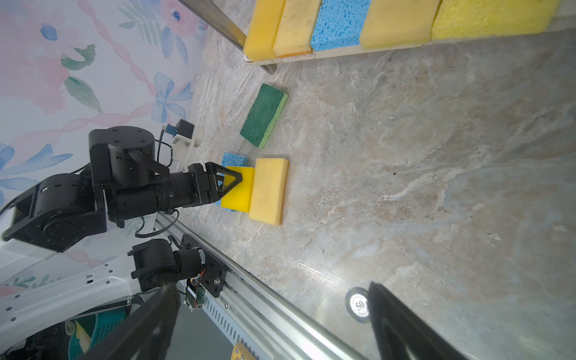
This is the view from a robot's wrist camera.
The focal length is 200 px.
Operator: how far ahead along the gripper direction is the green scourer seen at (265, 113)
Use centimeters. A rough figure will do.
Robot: approx. 37 centimeters
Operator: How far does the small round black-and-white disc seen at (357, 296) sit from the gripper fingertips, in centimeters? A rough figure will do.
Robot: approx. 24 centimeters
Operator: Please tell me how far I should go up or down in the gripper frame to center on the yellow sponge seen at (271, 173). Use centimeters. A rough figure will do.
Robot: 7 centimeters down
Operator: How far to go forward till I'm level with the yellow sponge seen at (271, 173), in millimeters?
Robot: approx. 287 millimeters
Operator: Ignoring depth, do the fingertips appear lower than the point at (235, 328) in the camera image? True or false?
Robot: false
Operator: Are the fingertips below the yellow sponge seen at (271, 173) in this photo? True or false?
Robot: true
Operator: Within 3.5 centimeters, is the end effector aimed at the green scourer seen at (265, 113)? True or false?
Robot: true
